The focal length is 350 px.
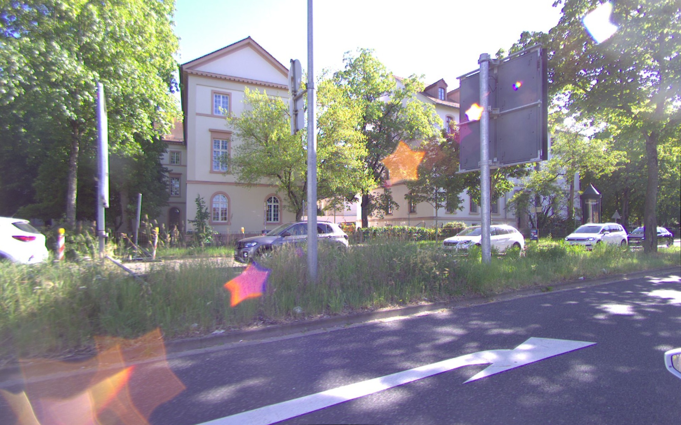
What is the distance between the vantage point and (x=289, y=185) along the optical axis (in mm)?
25153

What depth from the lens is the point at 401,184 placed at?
133ft

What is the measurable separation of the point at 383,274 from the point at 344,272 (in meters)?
0.72

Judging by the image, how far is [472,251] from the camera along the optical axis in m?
10.1

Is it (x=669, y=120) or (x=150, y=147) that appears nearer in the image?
(x=669, y=120)

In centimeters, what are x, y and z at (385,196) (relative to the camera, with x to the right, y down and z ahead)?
(445, -190, 3643)

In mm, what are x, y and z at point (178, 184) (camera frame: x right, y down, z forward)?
(-22552, -4066, 47942)

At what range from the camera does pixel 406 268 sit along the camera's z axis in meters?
6.55

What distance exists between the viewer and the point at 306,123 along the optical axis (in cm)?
569

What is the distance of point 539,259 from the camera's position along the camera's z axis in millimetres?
8519

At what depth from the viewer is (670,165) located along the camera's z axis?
42.1m

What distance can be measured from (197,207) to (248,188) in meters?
4.44

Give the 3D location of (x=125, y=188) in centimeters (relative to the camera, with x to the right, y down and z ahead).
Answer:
(-1531, -181, 2461)

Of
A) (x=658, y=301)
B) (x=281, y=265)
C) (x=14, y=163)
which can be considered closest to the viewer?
(x=281, y=265)

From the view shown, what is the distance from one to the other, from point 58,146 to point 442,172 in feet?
91.0

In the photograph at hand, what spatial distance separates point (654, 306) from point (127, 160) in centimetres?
2843

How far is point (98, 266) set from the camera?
534 cm

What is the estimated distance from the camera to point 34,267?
191 inches

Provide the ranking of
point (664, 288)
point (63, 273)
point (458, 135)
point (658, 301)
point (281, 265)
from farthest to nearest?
point (458, 135)
point (664, 288)
point (658, 301)
point (281, 265)
point (63, 273)

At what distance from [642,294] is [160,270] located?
28.8 ft

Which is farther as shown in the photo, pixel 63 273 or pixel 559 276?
pixel 559 276

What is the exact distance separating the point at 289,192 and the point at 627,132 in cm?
2033

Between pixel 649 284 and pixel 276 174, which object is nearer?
pixel 649 284
